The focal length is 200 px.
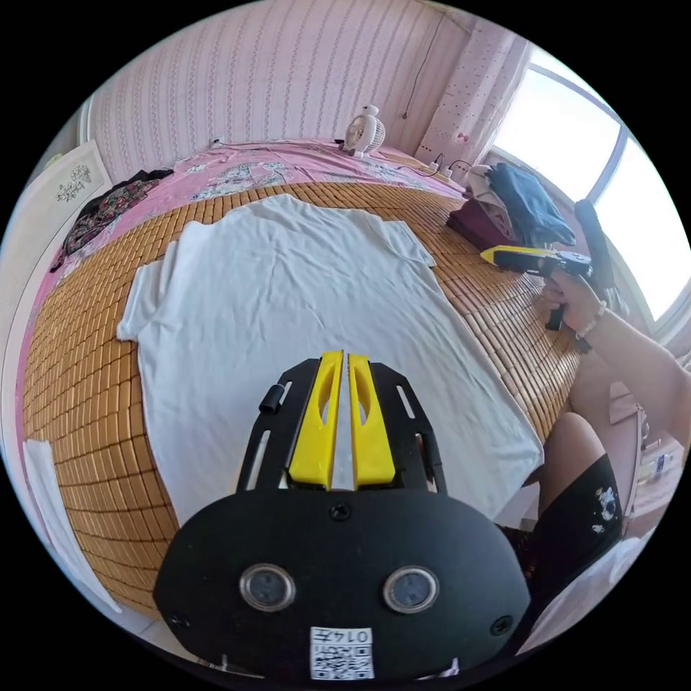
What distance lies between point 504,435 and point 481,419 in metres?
0.062

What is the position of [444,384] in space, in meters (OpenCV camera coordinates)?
(0.147, 0.049, 0.283)

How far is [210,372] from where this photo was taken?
23.1 cm

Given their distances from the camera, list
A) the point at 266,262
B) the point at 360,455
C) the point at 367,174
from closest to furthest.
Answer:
the point at 360,455 < the point at 266,262 < the point at 367,174

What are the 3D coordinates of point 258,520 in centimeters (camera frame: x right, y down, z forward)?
(-2.4, 4.6, 4.1)

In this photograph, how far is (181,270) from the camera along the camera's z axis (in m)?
0.280

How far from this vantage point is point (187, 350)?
23.6 centimetres

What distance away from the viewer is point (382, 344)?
0.296 m

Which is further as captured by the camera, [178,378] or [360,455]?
[178,378]

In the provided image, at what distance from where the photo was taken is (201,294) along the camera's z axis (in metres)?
0.280

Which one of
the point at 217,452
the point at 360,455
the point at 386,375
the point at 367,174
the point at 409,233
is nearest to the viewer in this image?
the point at 360,455

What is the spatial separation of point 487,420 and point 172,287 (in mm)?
567

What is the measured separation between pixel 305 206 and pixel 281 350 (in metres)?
0.412

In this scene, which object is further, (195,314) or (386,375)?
(195,314)

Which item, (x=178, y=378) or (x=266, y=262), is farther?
(x=266, y=262)

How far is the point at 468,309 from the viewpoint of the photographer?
0.376m

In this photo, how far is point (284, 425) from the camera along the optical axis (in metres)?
0.075

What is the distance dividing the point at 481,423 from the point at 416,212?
25.73 inches

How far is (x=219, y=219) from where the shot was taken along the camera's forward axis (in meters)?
0.390

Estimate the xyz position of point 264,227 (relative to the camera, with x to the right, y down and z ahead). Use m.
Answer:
(-0.186, -0.280, 0.387)

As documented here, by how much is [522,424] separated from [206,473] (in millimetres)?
495

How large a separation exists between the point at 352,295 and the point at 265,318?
0.475ft

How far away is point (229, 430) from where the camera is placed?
0.205m
